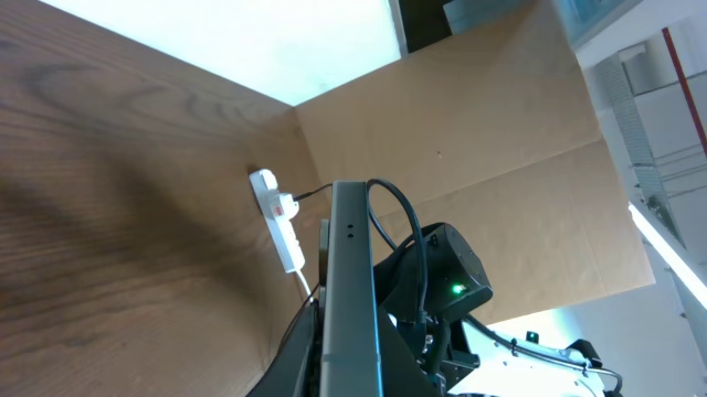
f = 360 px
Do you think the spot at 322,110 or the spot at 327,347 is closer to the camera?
The spot at 327,347
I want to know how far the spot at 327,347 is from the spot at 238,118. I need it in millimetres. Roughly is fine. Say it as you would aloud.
Seven hundred twenty-six millimetres
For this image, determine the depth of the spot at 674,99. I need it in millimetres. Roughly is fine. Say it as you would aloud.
Two thousand eight hundred sixteen millimetres
